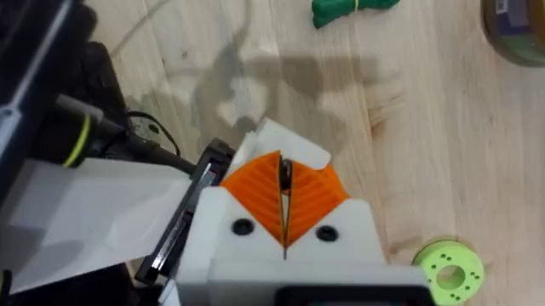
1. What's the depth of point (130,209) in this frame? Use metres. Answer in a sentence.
In this image, the depth of point (130,209) is roughly 0.164 metres.
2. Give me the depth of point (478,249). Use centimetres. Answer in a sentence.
From the lens, point (478,249) is about 42.2 centimetres away.
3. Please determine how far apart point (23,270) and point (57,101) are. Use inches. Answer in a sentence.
distance from point (23,270) to point (57,101) is roughly 3.0 inches
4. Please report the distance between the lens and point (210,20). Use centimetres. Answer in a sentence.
The depth of point (210,20) is 36.0 centimetres.
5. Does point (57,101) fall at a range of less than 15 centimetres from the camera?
yep
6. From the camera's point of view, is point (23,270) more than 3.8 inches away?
yep
